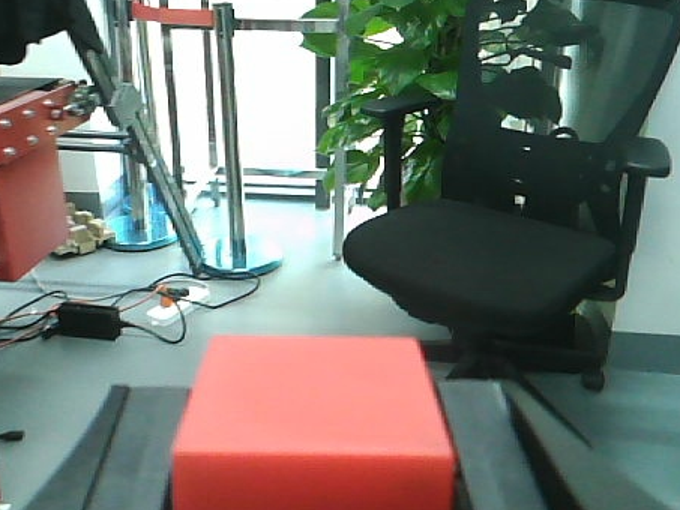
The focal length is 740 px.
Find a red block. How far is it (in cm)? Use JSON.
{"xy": [314, 450], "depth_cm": 8.3}
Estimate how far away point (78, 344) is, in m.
2.129
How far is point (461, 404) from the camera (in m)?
0.103
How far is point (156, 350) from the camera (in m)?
2.088
